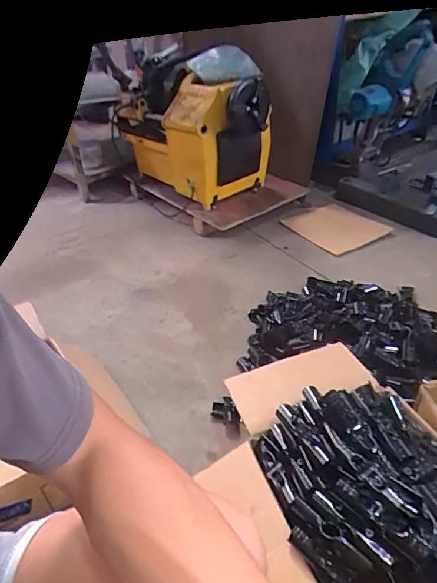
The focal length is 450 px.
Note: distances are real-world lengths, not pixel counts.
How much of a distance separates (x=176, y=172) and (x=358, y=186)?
2.225ft

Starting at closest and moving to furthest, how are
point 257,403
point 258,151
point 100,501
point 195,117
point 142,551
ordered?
point 142,551, point 100,501, point 257,403, point 195,117, point 258,151

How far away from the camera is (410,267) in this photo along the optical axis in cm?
125.5

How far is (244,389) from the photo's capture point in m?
0.824

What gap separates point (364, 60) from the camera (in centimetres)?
171.3

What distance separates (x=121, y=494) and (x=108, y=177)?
176.0cm

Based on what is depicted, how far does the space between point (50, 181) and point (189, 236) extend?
707 mm

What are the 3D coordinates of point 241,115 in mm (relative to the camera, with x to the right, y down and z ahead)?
(70, -545, 1382)

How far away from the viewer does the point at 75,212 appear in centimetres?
177.4

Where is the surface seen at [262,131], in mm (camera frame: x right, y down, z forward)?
(146, -527, 1464)

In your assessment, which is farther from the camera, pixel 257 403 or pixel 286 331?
pixel 286 331

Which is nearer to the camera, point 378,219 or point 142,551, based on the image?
point 142,551

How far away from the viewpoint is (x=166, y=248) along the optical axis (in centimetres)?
150.7

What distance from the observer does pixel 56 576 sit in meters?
0.379

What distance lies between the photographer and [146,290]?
52.62 inches

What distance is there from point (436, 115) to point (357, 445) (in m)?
2.103

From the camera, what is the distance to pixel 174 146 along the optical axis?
1.481 m

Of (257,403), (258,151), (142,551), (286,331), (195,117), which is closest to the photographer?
(142,551)

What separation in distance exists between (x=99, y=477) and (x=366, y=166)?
1707 millimetres

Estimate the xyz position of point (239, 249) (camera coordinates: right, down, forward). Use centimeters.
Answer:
(7.0, -13.5, 144.9)

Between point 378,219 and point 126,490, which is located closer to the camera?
point 126,490

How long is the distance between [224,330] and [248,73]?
809 mm

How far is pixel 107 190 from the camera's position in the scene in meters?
1.864
